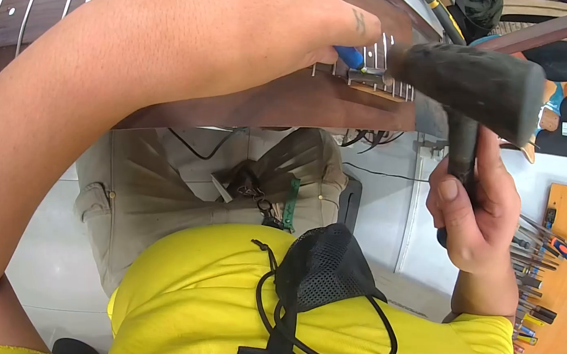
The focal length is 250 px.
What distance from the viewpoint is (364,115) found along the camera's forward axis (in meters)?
0.248

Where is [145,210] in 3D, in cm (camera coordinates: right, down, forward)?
(-20.9, 5.3, 33.9)

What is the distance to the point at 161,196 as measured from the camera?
35.7cm

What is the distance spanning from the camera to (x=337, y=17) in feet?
0.327

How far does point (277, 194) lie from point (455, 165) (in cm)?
38.3

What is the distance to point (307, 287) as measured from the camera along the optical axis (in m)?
0.226

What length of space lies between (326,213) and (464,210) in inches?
15.45

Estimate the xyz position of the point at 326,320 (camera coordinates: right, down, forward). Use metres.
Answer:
(0.045, 0.150, 0.228)

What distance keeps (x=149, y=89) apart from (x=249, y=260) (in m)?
0.245

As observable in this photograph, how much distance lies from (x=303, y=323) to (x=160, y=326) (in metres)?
0.137

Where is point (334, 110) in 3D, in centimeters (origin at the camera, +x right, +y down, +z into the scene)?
(4.8, -6.1, 22.4)

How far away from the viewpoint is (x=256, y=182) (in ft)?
1.717

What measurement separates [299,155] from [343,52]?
41.0 cm

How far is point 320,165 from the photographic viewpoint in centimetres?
55.2

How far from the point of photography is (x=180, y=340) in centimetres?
16.1

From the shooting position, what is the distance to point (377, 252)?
0.958 meters

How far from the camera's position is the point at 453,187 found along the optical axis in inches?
5.96

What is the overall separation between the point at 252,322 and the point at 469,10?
73.7 cm
